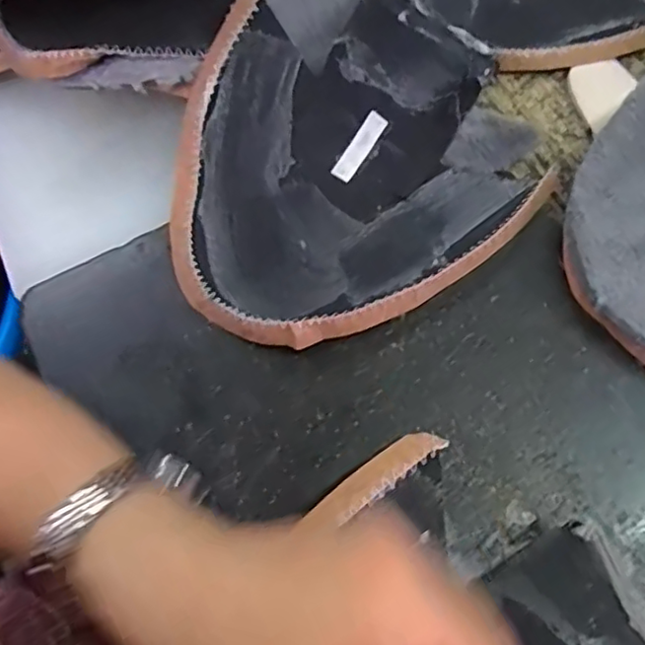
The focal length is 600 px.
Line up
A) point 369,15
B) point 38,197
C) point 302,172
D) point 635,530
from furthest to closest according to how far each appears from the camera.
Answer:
1. point 38,197
2. point 302,172
3. point 369,15
4. point 635,530

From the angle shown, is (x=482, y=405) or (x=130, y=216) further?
(x=130, y=216)

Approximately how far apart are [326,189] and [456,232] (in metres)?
0.09

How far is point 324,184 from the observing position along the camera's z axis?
14.89 inches

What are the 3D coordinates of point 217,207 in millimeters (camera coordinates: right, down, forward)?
(-64, -75, 386)

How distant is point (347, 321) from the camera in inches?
13.31

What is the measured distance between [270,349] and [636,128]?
0.868 feet

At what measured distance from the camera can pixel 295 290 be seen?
1.145 ft

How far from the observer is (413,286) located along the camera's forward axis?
1.116 ft

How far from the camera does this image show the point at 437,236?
356 mm

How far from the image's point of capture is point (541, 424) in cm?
31.9

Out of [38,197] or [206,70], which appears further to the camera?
[38,197]

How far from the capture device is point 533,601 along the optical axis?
0.27m

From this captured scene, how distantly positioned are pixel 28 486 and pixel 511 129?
0.33m

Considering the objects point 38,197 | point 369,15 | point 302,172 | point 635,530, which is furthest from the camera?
point 38,197

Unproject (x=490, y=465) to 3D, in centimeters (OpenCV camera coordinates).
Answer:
(8.9, 7.2, 31.6)

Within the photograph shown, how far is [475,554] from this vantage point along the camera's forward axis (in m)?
0.30

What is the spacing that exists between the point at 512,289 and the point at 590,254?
5.0cm

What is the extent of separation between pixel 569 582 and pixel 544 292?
0.502 ft

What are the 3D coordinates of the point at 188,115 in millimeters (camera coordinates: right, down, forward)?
(-84, -135, 388)

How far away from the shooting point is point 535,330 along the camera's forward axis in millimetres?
337

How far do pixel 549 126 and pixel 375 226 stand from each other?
179 millimetres

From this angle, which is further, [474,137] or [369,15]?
[474,137]
